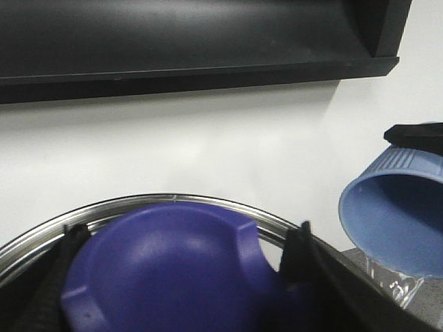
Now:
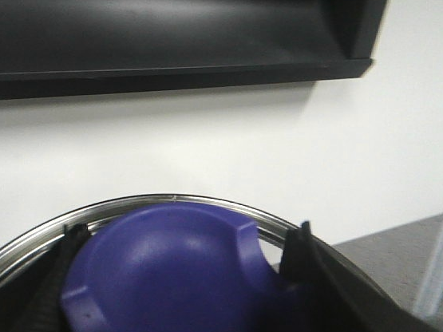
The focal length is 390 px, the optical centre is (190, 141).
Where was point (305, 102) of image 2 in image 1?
[328, 101]
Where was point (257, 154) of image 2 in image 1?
[278, 155]
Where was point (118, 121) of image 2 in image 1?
[139, 122]
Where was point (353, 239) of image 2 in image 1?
hidden
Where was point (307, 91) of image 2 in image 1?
[330, 90]
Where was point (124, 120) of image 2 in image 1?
[145, 121]
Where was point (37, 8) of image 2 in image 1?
[59, 11]
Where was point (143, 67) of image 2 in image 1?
[163, 68]
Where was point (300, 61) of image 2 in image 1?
[323, 60]
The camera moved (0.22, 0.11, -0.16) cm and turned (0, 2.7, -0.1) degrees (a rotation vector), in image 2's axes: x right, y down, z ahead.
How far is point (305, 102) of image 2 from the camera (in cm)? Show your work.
Match in image 1: (328, 101)
Lens distortion: small
Corrected for the turn = (328, 101) rotated by (0, -2.7, 0.1) degrees = (308, 102)
Shift in x = 308 - 305 = 3 px, too small to triangulate
Estimated depth ≈ 52.5 cm
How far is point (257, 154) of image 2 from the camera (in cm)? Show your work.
Match in image 1: (278, 155)
Lens distortion: small
Corrected for the turn = (278, 155) rotated by (0, -2.7, 0.1) degrees = (259, 155)
Shift in x = 259 - 257 = 2 px, too small to triangulate
Estimated depth ≈ 52.0 cm
